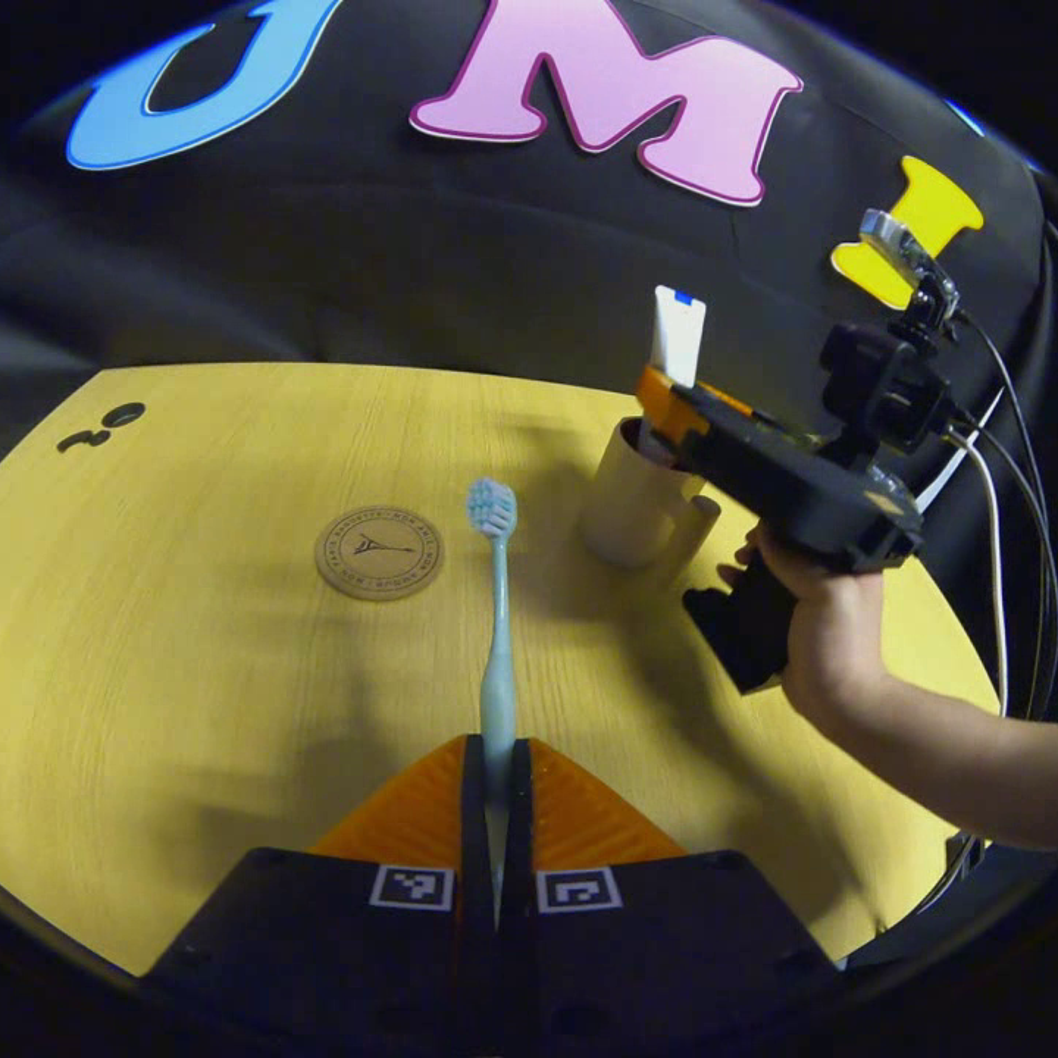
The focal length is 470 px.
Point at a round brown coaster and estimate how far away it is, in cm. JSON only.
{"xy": [381, 553], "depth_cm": 31.0}
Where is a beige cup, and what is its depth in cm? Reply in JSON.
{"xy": [625, 507], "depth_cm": 31.8}
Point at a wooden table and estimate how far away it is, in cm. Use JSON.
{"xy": [152, 661], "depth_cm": 20.7}
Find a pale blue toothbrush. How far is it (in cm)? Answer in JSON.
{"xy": [497, 617], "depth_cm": 15.6}
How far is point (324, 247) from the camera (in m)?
0.361
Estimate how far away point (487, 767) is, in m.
0.122
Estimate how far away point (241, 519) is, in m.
0.304
